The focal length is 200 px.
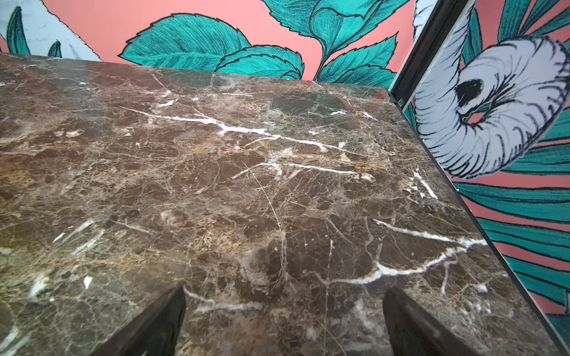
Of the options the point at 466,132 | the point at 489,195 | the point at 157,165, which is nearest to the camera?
the point at 157,165

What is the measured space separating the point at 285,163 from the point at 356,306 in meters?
0.148

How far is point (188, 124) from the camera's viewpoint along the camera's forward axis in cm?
25.9

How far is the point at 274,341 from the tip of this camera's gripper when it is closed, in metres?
0.068

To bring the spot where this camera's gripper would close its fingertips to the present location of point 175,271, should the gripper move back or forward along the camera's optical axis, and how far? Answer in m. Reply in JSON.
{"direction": "forward", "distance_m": 0.061}

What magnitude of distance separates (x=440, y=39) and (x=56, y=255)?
56.0cm

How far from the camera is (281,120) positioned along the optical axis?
287mm

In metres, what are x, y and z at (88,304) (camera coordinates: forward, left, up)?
(0.138, 0.134, -0.079)

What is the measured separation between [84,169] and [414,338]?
286mm

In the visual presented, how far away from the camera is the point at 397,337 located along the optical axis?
8.4cm

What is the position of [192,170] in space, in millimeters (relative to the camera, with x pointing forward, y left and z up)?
(216, 97, 11)

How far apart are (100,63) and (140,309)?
374mm

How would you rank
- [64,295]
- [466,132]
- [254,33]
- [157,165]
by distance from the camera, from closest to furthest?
[64,295], [157,165], [466,132], [254,33]

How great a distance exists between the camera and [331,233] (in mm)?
191

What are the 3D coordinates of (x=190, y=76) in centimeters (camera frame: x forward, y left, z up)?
(32.9, 15.1, 16.2)

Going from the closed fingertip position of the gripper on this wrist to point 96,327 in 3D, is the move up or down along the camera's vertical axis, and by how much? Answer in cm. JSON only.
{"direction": "down", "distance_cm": 3.9}

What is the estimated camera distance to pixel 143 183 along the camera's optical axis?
0.199 meters

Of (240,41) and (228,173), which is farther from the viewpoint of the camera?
(240,41)

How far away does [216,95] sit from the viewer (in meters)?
0.304

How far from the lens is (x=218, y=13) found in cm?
32.5

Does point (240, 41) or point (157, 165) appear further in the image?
point (240, 41)

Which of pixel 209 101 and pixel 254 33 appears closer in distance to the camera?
pixel 209 101

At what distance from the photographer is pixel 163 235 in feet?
0.561

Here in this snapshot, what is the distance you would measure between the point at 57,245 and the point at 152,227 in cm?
6.8

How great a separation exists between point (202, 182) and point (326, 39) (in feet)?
1.071

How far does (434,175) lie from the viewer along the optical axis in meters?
0.255

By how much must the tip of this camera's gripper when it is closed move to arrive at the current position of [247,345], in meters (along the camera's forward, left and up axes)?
(0.040, 0.024, -0.053)
